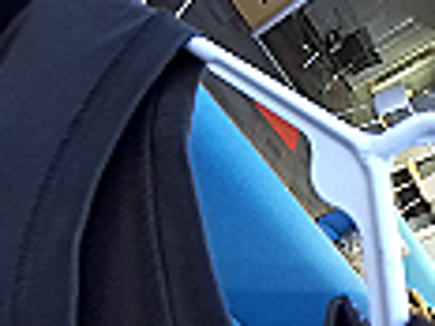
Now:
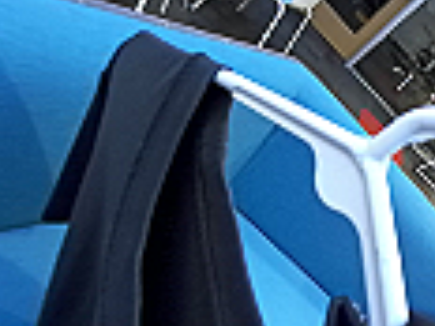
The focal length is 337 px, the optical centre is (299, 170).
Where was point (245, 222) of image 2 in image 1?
hidden
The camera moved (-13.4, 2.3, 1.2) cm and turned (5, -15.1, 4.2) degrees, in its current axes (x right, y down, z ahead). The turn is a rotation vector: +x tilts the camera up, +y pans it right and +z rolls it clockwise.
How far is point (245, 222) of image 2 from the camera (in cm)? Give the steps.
In image 1: hidden, so can't triangulate
Estimated depth ≈ 82.2 cm
